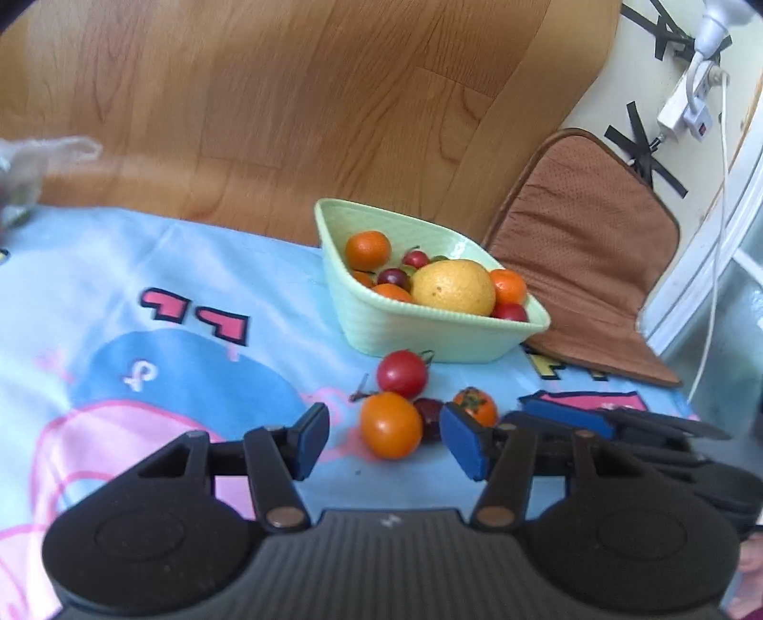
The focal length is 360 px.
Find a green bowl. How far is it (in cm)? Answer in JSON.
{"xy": [380, 325], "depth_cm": 20.9}
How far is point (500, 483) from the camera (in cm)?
6.8
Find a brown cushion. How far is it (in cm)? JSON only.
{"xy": [592, 240], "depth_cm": 41.7}
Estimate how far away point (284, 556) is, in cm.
4.6
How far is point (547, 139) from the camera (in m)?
0.333
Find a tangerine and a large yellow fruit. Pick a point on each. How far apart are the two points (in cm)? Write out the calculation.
Tangerine: at (366, 250), depth ≈ 30.0 cm
Large yellow fruit: at (459, 285), depth ≈ 23.6 cm
Offset across the image ≈ 7.6 cm
Depth offset = 30.0 - 23.6 = 6.4 cm
Straight-line distance = sqrt(offset across the image^2 + depth offset^2) = sqrt(7.6^2 + 6.4^2) = 9.9 cm
